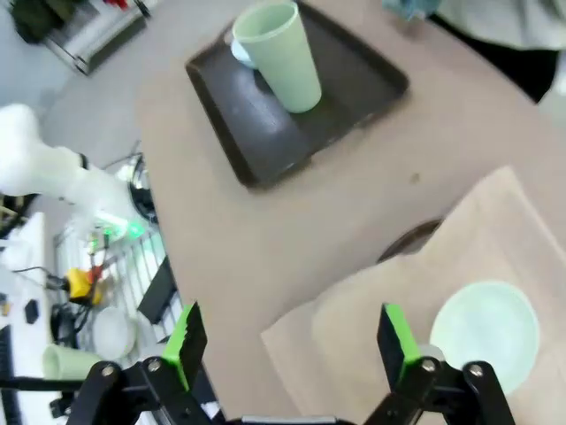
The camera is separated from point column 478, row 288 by 26.4 centimeters.
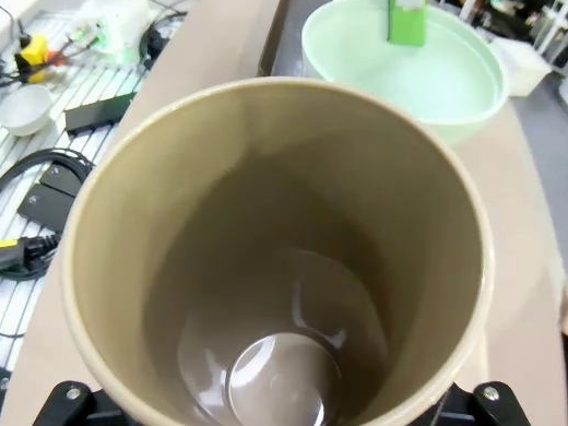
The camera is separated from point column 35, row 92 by 61.7 centimeters.
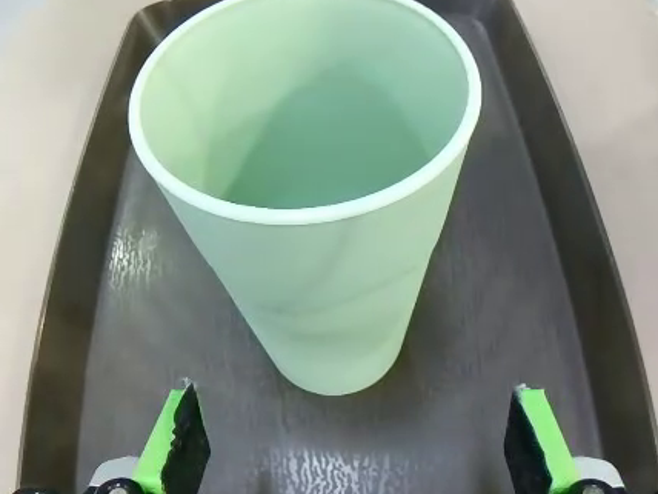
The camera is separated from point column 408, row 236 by 13.0 centimeters.
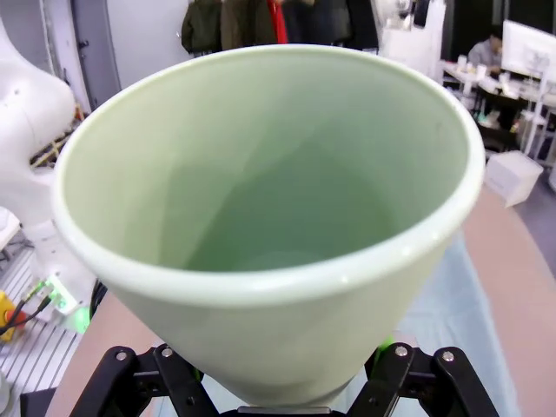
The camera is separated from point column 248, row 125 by 11.2 centimeters.
